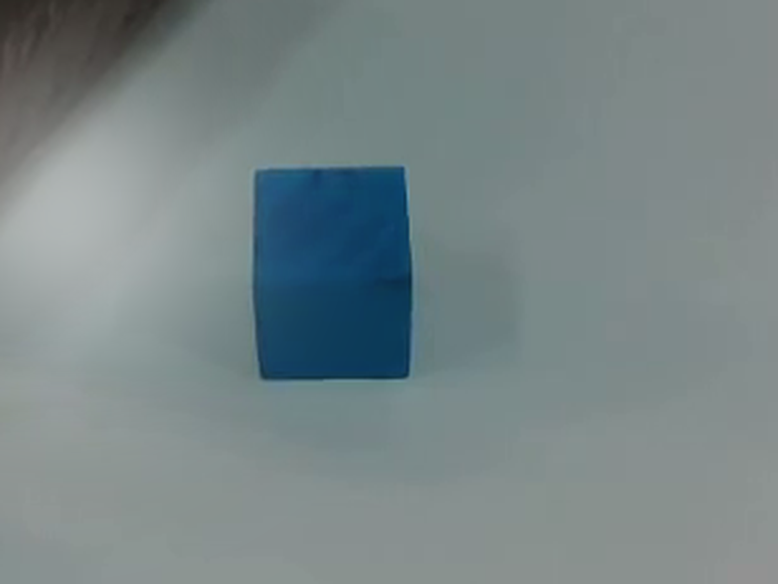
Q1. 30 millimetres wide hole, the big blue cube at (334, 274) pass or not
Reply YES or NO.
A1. NO.

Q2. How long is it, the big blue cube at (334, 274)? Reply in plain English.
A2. Roughly 68 millimetres at its longest.

